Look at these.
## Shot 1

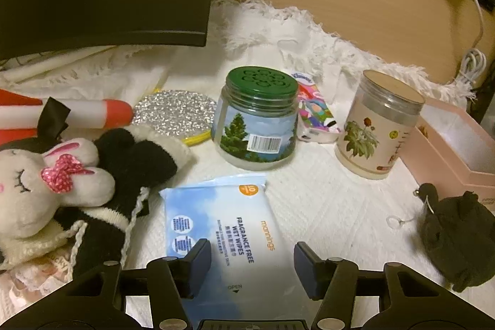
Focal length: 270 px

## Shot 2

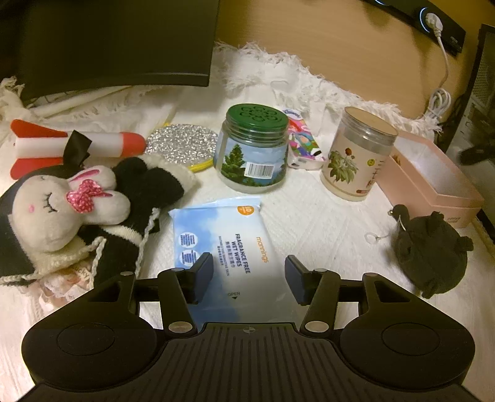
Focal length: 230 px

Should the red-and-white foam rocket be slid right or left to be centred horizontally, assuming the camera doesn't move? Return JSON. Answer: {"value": "right"}
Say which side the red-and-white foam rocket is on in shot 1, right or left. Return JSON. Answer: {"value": "left"}
